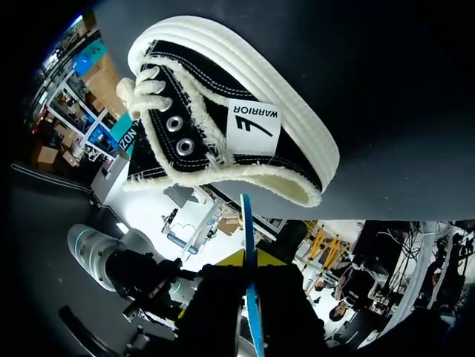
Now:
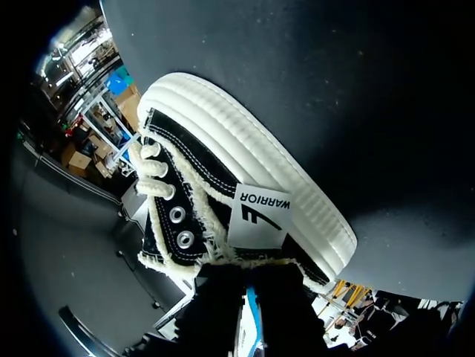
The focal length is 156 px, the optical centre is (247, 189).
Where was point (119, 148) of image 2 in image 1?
[84, 132]
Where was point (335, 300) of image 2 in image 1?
[311, 263]
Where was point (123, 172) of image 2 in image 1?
[90, 157]
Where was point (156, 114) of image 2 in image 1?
[160, 43]
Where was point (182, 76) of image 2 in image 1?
[183, 18]
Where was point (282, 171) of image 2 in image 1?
[273, 79]
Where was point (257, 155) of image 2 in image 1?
[252, 66]
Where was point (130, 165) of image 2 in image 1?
[96, 148]
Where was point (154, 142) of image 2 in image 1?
[153, 66]
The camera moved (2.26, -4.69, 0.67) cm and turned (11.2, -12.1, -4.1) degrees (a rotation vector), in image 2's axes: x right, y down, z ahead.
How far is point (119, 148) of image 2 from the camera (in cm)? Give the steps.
Same point in image 1: (84, 132)
Lens distortion: too large to triangulate
Depth ≈ 196.6 cm
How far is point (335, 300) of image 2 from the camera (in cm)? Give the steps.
Same point in image 1: (311, 263)
Lens distortion: too large to triangulate
Depth ≈ 209.4 cm
